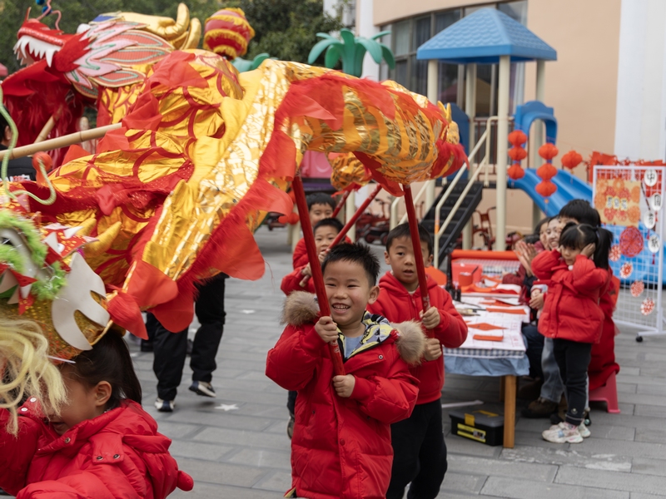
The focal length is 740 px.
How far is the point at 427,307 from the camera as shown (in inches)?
106

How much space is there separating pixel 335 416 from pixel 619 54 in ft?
35.4

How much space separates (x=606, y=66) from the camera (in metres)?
11.9

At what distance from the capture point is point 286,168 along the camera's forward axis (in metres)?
1.56

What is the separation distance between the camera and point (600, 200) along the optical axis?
747 centimetres

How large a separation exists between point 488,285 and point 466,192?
4262 millimetres

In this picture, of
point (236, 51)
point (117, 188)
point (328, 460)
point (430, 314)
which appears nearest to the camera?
point (117, 188)

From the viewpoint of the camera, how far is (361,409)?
220cm

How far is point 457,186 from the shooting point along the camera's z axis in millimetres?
10969

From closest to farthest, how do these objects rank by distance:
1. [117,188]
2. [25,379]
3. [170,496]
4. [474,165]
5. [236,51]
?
[25,379], [117,188], [170,496], [236,51], [474,165]

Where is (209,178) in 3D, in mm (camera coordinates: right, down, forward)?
(-249, -143, 1491)

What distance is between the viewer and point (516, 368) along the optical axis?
13.3 feet

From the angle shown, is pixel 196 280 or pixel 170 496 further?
pixel 170 496

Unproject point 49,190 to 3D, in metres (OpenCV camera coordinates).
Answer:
(-0.56, -0.12, 1.47)

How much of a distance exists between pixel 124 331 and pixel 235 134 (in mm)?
487

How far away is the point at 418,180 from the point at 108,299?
129 cm

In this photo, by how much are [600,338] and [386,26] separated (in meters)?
13.9

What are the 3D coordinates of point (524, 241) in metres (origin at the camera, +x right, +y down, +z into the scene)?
(1.44, -0.06, 5.57)

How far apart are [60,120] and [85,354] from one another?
9.37ft

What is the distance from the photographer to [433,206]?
413 inches

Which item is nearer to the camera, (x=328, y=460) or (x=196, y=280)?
(x=196, y=280)

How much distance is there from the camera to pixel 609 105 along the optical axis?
11906mm

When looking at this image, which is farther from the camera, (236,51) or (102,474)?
(236,51)
